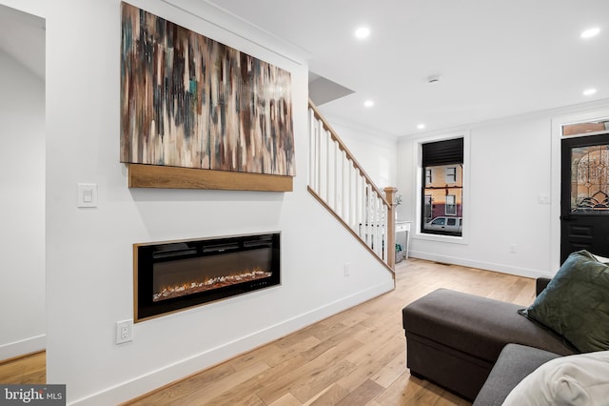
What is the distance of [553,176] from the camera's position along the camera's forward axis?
3.99 metres

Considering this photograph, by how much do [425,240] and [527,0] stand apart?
4313 millimetres

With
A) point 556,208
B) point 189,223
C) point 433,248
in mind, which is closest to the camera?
point 189,223

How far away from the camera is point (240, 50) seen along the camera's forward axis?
2117 mm

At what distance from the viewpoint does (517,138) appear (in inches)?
171

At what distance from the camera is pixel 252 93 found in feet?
7.05

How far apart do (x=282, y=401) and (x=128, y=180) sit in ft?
5.32

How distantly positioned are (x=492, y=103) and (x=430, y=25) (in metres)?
2.36

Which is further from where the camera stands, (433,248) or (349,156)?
(433,248)

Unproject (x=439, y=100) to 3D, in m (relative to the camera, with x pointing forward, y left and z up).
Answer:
(3.72, -1.86, 1.41)

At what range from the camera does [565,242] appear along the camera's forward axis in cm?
390

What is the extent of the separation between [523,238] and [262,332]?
14.4 feet

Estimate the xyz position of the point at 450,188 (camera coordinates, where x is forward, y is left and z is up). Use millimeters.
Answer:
(5348, -2897, 293)

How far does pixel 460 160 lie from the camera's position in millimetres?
5113

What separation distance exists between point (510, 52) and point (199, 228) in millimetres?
3167

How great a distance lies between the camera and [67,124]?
1.46 meters

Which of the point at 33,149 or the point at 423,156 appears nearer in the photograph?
the point at 33,149

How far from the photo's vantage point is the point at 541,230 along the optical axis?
4.12 metres

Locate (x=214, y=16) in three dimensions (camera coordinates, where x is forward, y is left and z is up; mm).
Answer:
(1973, 658, 1361)

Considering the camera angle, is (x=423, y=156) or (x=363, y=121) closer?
(x=363, y=121)

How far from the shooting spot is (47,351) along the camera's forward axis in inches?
55.6

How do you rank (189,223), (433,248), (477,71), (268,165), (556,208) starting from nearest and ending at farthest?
(189,223) < (268,165) < (477,71) < (556,208) < (433,248)

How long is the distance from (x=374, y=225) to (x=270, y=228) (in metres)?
1.72
